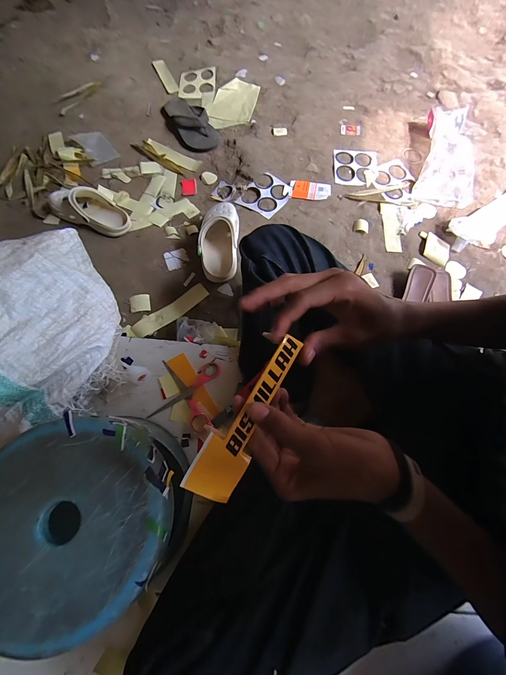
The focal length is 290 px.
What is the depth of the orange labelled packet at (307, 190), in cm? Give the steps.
Opposite edges: (288, 188), (331, 193)
True span parallel to the image plane ≈ 12.6 cm
Span in pixels = √((331 − 288)² + (193 − 188)²) = 43 px
Distance from the camera = focal length × true span / span in pixels = 290 × 12.6 / 43 = 85.0 cm
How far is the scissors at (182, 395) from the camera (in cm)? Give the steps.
Opposite edges: (149, 418), (214, 362)
True span parallel to the image plane ≈ 15.8 cm
Span in pixels = √((214 − 149)² + (418 − 362)²) = 86 px
Distance from the camera = focal length × true span / span in pixels = 290 × 15.8 / 86 = 53.3 cm
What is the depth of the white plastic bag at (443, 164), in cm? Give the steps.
Opposite edges: (452, 109), (442, 207)
True span parallel to the image plane ≈ 30.3 cm
Span in pixels = √((452 − 442)² + (207 − 109)²) = 99 px
Distance from the camera = focal length × true span / span in pixels = 290 × 30.3 / 99 = 88.8 cm
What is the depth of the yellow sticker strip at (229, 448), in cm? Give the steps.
Opposite edges: (294, 337), (201, 496)
True span parallel to the image plane ≈ 16.2 cm
Span in pixels = √((294 − 201)² + (496 − 337)²) = 184 px
Distance from the camera = focal length × true span / span in pixels = 290 × 16.2 / 184 = 25.5 cm
